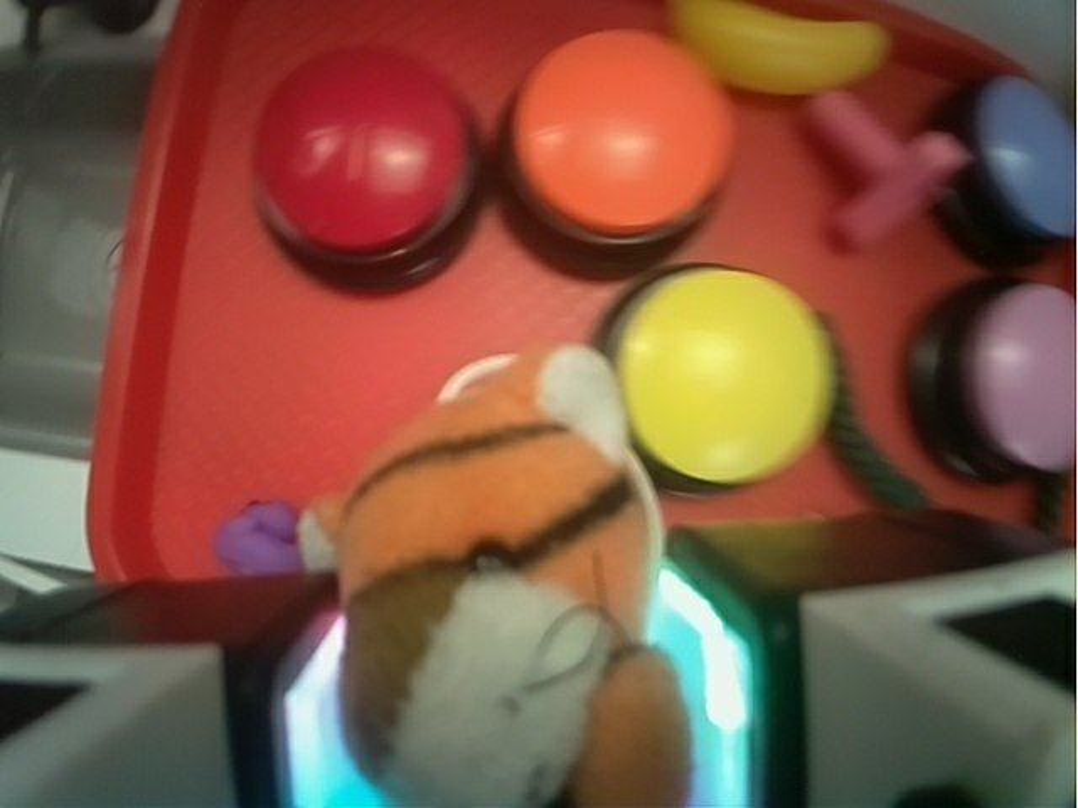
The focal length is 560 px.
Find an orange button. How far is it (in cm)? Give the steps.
Location: (624, 125)
Edges: (546, 58), (695, 207)
Size in the image = sqrt((695 - 546)^2 + (207 - 58)^2) = 211 px
Real size: about 6.9 cm
Depth = focal length * real size / size in the image = 560 * 6.9 / 211 = 18.3 cm
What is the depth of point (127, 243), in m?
0.193
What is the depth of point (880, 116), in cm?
21.9
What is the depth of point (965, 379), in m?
0.192
